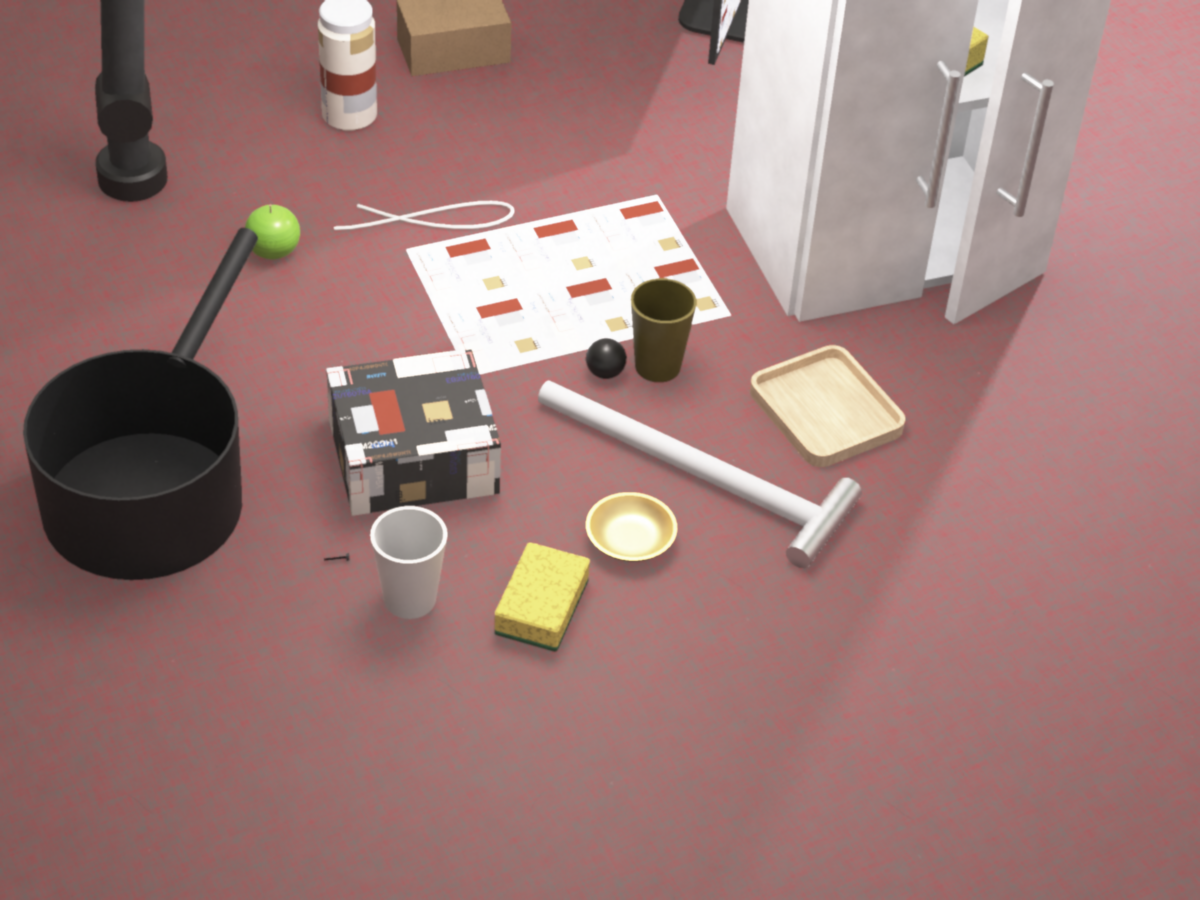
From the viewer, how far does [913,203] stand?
2486mm

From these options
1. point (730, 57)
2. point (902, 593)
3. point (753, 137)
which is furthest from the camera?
point (730, 57)

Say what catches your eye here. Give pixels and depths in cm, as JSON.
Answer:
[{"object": "pot", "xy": [141, 451], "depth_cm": 237.8}, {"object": "tray", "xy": [827, 406], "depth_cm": 246.9}]

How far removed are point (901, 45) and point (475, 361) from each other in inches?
20.54

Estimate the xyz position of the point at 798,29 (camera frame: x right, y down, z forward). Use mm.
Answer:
(197, -417, 2369)

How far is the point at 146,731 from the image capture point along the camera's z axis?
2144mm

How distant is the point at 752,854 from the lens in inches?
81.96

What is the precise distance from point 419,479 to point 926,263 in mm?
619

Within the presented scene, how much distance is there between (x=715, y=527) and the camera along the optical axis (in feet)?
7.70

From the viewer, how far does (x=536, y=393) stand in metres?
2.47

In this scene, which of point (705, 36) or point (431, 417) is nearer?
point (431, 417)

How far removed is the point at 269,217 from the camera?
8.388ft

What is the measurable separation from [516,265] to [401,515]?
18.44 inches

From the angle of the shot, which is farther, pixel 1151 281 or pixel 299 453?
pixel 1151 281

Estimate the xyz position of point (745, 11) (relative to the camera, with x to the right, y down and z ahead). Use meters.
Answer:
(0.179, -0.538, 2.933)

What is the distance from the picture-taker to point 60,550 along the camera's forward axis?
227.7 centimetres

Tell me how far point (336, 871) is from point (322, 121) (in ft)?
3.39

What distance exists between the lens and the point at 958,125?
106.85 inches
